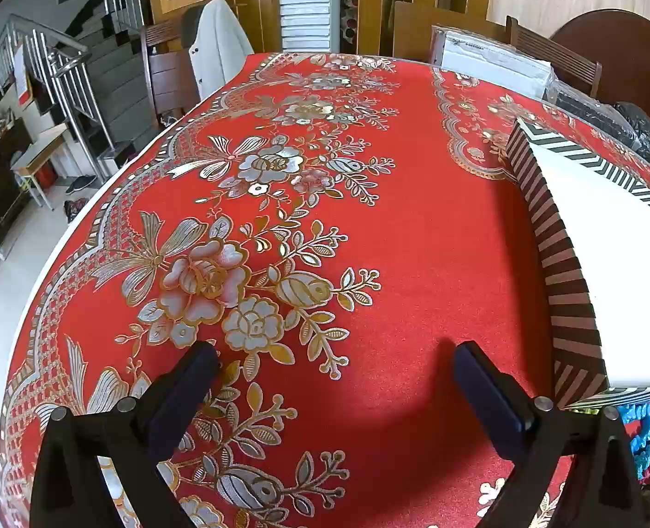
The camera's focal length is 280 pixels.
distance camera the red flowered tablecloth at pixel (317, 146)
From the lens, the red flowered tablecloth at pixel (317, 146) is about 20.9 centimetres away.
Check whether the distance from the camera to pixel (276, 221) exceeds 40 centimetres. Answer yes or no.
No
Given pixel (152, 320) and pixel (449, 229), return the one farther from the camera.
Given pixel (152, 320) and pixel (449, 229), the farther one from the lens is pixel (449, 229).
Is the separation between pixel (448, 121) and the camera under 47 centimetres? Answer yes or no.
Yes
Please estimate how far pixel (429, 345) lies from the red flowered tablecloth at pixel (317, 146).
The estimated distance from the red flowered tablecloth at pixel (317, 146) to pixel (429, 345) is 16.6 centimetres.
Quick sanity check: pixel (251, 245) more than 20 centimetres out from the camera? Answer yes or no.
No
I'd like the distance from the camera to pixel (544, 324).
In camera coordinates, pixel (544, 324) has a depth of 11.5 centimetres.
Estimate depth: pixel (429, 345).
The depth of pixel (429, 345) is 11.5 centimetres.
